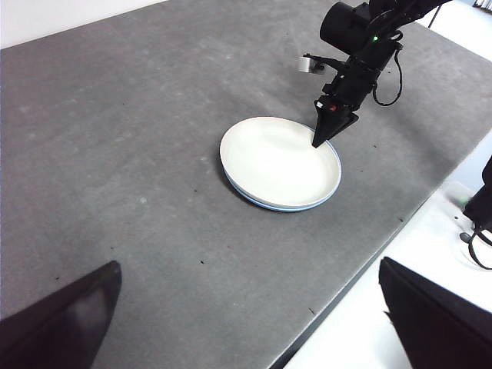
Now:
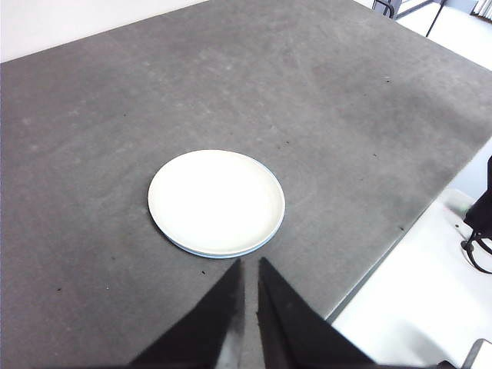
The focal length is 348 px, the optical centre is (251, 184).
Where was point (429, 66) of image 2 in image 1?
[431, 57]
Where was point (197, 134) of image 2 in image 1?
[196, 124]
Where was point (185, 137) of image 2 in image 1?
[184, 127]
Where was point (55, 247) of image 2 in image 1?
[54, 235]
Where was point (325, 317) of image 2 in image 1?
[323, 307]
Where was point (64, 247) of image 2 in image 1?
[63, 236]
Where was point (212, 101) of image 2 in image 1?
[212, 90]
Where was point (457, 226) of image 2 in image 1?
[456, 218]
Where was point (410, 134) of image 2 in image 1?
[410, 125]
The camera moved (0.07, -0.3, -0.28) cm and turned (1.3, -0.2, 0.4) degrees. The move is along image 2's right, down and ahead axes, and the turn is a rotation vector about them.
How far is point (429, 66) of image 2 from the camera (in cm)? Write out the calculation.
Match in image 1: (431, 57)
Lens distortion: small
Without the rotation = (431, 57) rotated by (-1.3, 0.2, -0.4) degrees = (430, 64)
Parallax in y = 64 - 66 = -2 px, too small to triangulate
Depth ≈ 88.0 cm
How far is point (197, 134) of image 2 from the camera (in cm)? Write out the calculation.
Match in image 1: (196, 124)
Lens distortion: small
Without the rotation = (196, 124) rotated by (-1.3, 0.2, -0.4) degrees = (197, 133)
Parallax in y = 133 - 134 = -1 px, too small to triangulate
Depth ≈ 64.6 cm
